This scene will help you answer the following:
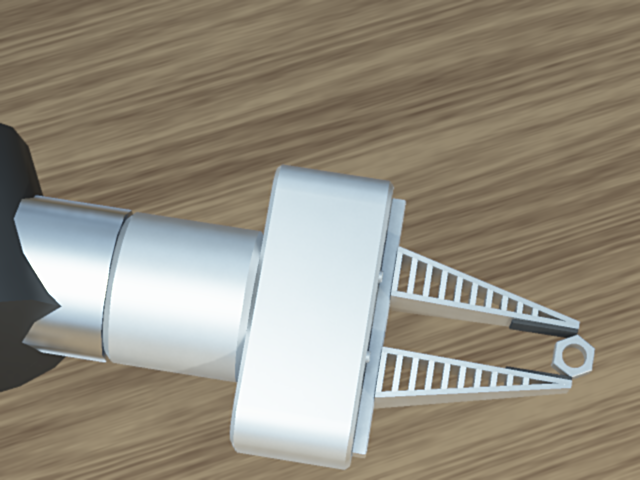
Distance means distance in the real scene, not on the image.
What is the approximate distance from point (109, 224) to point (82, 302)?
35mm

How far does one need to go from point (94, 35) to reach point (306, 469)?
0.347 metres

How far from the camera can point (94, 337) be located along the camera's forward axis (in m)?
0.708

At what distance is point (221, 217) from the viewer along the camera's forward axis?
1116 mm

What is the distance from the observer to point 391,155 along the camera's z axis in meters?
1.138

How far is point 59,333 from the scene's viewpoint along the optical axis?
710 mm

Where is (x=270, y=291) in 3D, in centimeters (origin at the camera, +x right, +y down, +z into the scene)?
(-2.0, 2.1, 70.4)

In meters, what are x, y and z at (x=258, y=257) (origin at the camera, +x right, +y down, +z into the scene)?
(-0.025, 0.007, 0.708)

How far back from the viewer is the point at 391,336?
3.529ft

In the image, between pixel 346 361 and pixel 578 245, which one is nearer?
pixel 346 361

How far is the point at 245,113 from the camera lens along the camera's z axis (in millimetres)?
1153

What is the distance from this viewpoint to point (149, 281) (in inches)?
27.54

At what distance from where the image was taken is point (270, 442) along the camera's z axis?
2.282 ft

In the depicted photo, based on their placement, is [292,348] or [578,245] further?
[578,245]

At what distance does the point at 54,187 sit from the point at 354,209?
1.491 ft

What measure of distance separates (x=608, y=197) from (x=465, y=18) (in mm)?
166

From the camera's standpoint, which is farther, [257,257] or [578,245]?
[578,245]

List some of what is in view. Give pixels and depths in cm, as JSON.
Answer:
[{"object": "nut", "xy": [578, 344], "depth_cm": 71.9}]
